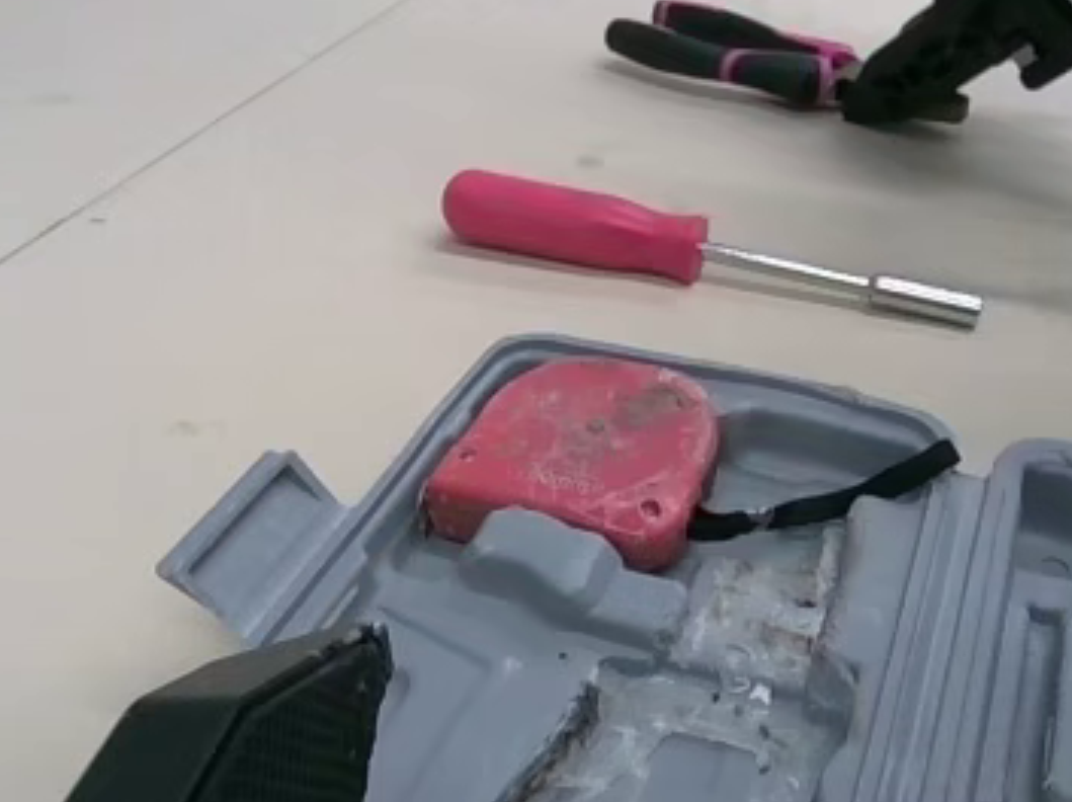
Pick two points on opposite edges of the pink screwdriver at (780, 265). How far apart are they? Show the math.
Physical size ≈ 17.2 cm
Endpoints: (446, 201), (983, 304)
Apparent size = √((983 - 446)² + (304 - 201)²) = 547 px
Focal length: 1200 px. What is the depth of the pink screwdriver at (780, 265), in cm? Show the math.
Depth = focal length · physical size / apparent size = 1200 · 17.2 / 547 = 37.7 cm
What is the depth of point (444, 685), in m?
0.233
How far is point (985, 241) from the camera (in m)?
0.407
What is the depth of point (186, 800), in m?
0.066
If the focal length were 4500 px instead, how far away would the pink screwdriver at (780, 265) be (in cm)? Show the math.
Depth = focal length · physical size / apparent size = 4500 · 17.2 / 547 = 141.5 cm
